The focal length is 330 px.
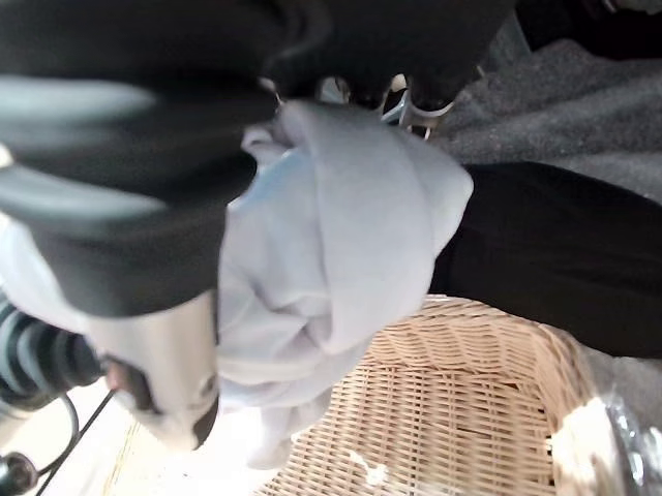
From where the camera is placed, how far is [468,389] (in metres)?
0.266

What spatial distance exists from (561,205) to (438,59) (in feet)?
0.452

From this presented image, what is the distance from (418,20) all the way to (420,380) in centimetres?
28.1

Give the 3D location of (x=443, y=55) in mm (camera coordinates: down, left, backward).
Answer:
(-44, -27, -69)

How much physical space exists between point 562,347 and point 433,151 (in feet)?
0.546

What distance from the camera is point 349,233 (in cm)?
8.8

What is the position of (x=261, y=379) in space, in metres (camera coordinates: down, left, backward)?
(0.036, 0.017, -0.102)

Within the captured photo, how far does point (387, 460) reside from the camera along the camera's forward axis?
0.885ft

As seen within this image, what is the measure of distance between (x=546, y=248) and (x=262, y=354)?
0.158 m

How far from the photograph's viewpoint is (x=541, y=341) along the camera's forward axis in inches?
8.27

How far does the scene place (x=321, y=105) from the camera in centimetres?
8.8

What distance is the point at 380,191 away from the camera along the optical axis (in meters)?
0.089

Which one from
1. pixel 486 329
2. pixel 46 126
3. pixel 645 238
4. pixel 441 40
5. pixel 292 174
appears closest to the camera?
pixel 46 126

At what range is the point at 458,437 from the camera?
0.834 ft

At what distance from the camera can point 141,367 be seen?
0.068m

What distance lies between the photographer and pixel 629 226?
15.5 cm

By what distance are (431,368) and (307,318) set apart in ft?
0.751

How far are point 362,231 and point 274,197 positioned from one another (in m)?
0.025

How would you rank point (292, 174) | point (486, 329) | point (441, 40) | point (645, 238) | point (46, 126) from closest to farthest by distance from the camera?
point (46, 126) < point (441, 40) < point (292, 174) < point (645, 238) < point (486, 329)

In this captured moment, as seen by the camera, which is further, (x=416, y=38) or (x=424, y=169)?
(x=424, y=169)

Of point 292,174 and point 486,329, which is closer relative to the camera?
point 292,174

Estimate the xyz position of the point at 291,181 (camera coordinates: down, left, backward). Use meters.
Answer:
(-0.022, 0.006, -0.085)

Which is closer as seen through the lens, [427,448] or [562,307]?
[562,307]
